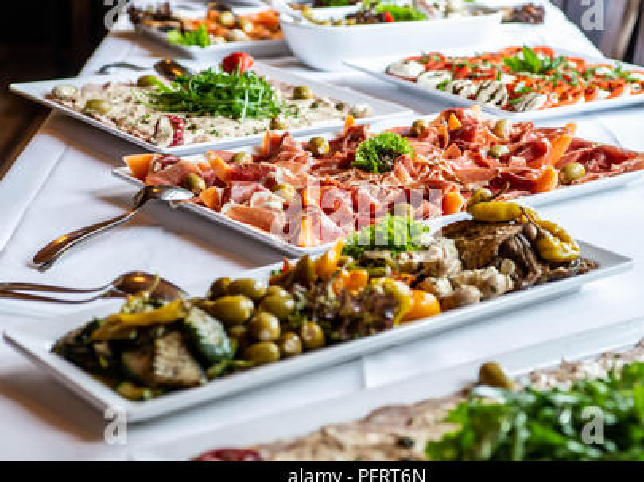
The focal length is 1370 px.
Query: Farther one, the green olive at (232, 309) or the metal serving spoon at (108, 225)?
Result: the metal serving spoon
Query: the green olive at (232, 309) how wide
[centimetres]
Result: 2.0 centimetres
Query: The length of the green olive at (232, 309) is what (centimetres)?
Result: 3.0 centimetres
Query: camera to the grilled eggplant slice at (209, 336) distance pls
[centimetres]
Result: 92.7 centimetres
